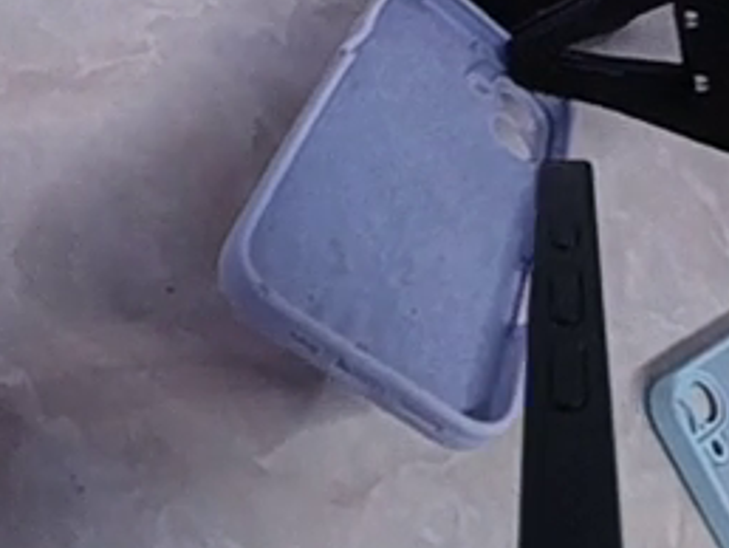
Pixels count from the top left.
Q: In terms of distance to the camera, which is greater: the point at [459, 473] or the point at [176, 439]?
A: the point at [459, 473]
Q: Looking at this photo, is the point at [526, 43] or the point at [413, 216] farther from where the picture was taken?
A: the point at [526, 43]
Q: camera to the point at [566, 303] distance pls
I need it in centimetres.
A: about 11.6 cm
Q: Looking at this photo, what's the depth of the point at [360, 461]? I need it in centimetres.
A: about 25.1 cm
Q: How far is the point at [187, 162] from where the picture was taken? I need it in centimetres.
A: about 26.7 cm
Q: What distance is there between the point at [360, 461] and the point at [413, 216]? I need it in centimetres.
A: about 6.4 cm
